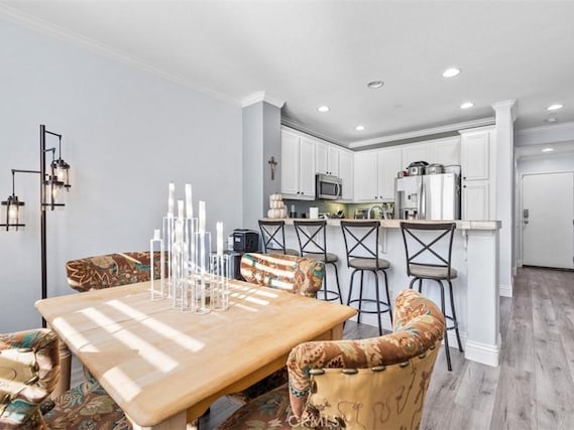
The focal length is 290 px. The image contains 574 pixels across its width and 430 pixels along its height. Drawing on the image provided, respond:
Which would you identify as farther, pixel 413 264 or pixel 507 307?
pixel 507 307

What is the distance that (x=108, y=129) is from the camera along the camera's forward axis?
108 inches

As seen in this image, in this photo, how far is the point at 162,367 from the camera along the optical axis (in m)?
0.81

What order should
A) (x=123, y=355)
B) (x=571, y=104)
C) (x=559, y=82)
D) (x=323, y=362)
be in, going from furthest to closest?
(x=571, y=104)
(x=559, y=82)
(x=123, y=355)
(x=323, y=362)

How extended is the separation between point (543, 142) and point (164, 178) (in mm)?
6263

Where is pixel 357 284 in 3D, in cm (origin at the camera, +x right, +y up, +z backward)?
(75, -73, -309)

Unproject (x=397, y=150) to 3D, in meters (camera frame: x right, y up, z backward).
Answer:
(2.07, 1.20, -5.45)

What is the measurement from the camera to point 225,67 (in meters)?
3.10

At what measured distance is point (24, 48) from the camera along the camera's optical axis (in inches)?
91.5

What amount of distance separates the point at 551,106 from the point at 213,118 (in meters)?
4.64

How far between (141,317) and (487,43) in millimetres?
3360

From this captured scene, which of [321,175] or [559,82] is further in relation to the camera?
[321,175]

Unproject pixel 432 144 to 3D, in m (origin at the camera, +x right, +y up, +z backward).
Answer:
(2.50, 1.22, -5.03)

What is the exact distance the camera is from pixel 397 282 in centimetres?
284

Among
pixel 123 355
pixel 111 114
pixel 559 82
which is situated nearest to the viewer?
pixel 123 355

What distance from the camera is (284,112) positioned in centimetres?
441

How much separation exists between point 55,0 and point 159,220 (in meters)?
1.92

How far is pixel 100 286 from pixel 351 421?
1721 millimetres

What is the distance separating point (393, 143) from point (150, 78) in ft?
14.4

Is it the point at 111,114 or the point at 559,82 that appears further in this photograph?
the point at 559,82

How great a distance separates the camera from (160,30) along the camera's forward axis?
98.2 inches

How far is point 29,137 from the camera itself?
91.9 inches

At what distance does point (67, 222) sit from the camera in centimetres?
251
